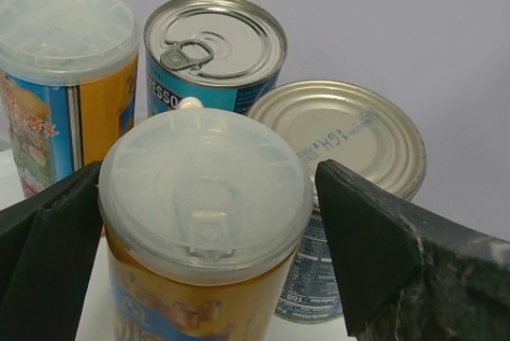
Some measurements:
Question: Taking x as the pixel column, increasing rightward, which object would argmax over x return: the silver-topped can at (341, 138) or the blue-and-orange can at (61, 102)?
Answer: the silver-topped can

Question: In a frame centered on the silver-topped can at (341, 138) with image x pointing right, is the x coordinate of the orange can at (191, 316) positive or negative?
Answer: negative

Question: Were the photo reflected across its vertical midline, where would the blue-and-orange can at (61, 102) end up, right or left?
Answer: right

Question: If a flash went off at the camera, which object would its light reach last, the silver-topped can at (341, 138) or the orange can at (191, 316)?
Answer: the silver-topped can

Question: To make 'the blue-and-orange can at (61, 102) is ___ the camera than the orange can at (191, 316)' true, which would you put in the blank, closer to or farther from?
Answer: farther from

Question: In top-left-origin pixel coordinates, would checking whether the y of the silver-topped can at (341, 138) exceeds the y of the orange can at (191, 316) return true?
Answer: no

